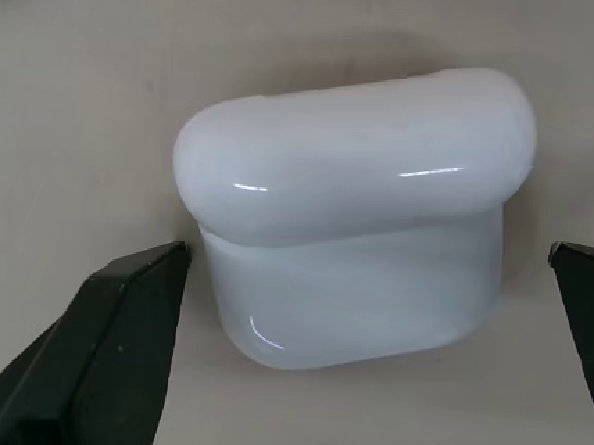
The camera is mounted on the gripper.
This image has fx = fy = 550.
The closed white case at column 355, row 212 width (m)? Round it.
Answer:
Approx. 0.05 metres.
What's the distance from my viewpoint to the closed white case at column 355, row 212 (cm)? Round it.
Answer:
Approx. 8 centimetres.
